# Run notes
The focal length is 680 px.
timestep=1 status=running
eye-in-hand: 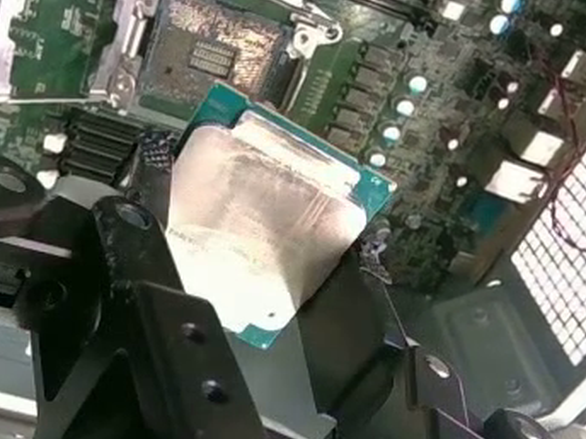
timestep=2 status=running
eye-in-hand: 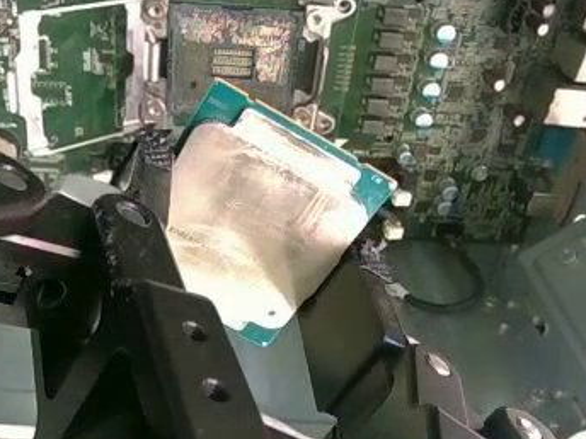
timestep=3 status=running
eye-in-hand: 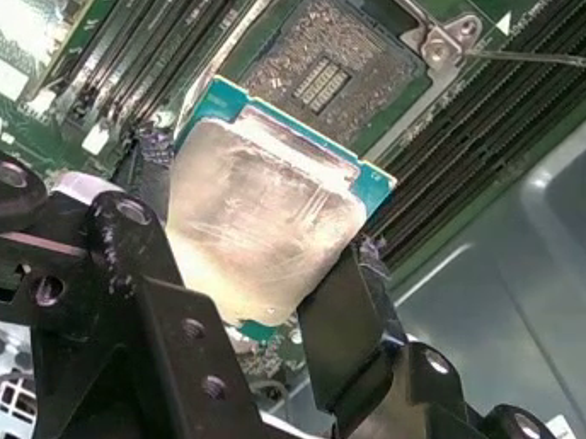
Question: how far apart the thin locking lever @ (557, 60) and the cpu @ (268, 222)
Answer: 16 cm.

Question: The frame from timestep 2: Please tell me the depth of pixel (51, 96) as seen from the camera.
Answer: 31 cm.

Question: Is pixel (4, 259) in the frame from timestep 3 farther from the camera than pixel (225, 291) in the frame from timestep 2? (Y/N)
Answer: N.

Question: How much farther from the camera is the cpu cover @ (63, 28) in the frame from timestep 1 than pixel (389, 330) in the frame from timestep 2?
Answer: 17 cm.

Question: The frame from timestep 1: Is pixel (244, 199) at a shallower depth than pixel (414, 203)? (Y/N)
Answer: Y.

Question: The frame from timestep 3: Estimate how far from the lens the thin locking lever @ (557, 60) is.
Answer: 26 cm.

